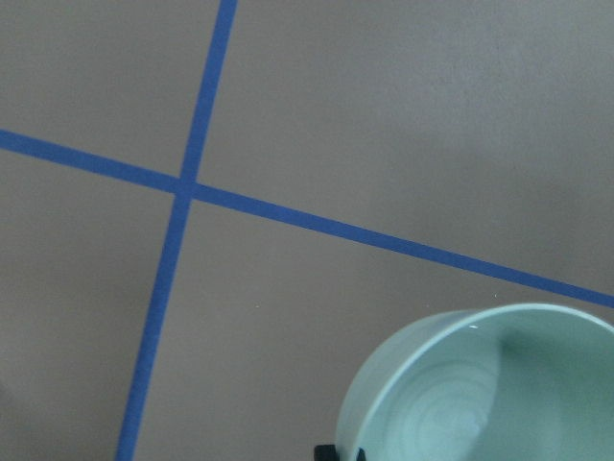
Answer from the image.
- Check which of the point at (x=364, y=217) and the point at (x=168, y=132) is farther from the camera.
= point at (x=364, y=217)
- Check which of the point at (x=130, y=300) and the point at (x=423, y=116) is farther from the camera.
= point at (x=423, y=116)
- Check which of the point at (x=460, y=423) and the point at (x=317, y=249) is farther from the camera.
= point at (x=317, y=249)
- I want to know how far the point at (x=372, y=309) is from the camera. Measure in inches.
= 12.2
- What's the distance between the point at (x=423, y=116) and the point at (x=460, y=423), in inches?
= 8.2
